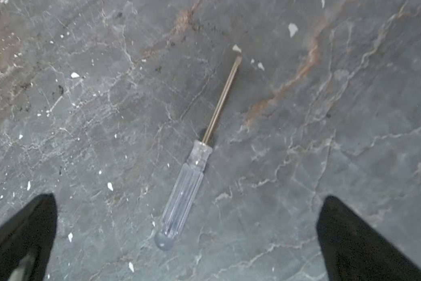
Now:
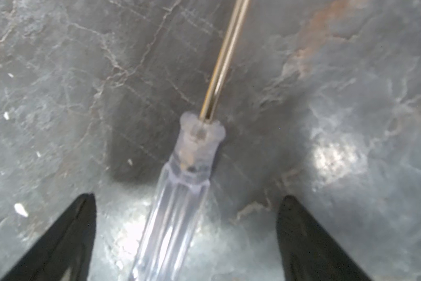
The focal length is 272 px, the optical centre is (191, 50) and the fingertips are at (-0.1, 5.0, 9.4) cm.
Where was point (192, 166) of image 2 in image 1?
[196, 163]
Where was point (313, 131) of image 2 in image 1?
[252, 158]
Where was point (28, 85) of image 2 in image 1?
[129, 122]
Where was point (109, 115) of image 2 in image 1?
[162, 140]
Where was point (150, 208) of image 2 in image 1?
[174, 191]
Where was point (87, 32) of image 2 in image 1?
[159, 102]
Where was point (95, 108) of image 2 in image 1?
[156, 136]
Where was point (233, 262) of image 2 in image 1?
[211, 227]
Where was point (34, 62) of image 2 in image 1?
[134, 112]
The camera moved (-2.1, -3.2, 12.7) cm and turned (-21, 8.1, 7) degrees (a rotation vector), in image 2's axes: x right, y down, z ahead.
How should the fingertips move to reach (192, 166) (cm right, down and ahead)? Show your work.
Match in image 1: (196, 163)
Lens distortion: small, but non-square pixels can throw off triangulation
Depth by eye ≈ 9.5 cm
Right of the camera ≈ 0.1 cm
Down from the camera ≈ 3.8 cm
Offset = (right, down, depth) - fingertips = (0.1, 3.8, 9.5) - (-0.1, 5.0, 9.4) = (0.2, -1.2, 0.1) cm
Would closing now pinch that exact spot? maybe
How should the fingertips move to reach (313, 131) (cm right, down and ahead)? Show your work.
Match in image 1: (252, 158)
Lens distortion: small
Without the rotation = (252, 158) rotated by (21, -8.1, -7) degrees = (215, 47)
Shift in x = 215 - 313 = -98 px
Pixels from centre = 215 - 191 = 24 px
Depth = (focal length · move right - pixels from centre · move ahead) / shift = (272 · (-2.1) - 24 · 12.7) / (-98) = (-571.2 - 304.8) / (-98) = -876 / (-98) = 8.9 cm
Right of the camera ≈ 4.0 cm
Down from the camera ≈ 2.5 cm
Offset = (right, down, depth) - fingertips = (4.0, 2.5, 8.9) - (-0.1, 5.0, 9.4) = (4.1, -2.5, -0.5) cm
Would closing now pinch that exact spot? no
